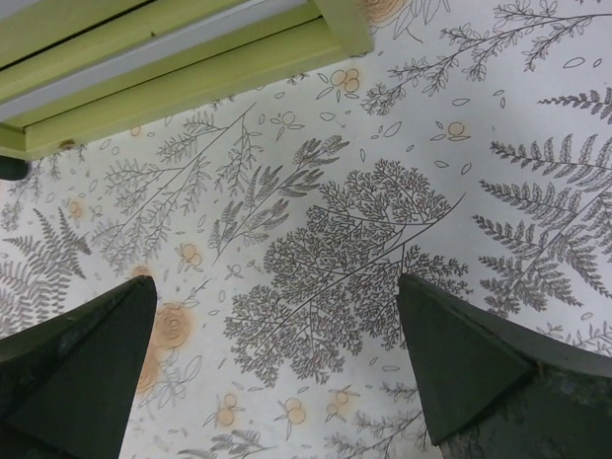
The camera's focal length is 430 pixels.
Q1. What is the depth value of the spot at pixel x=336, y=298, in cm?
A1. roughly 24.3 cm

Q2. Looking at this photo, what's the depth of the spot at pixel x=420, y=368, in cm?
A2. roughly 13.0 cm

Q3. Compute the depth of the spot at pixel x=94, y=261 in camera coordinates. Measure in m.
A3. roughly 0.302 m

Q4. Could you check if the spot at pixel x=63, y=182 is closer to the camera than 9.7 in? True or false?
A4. false

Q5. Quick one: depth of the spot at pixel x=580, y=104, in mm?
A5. roughly 209 mm

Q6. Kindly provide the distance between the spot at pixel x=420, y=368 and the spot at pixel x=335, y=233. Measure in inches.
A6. roughly 4.8 in

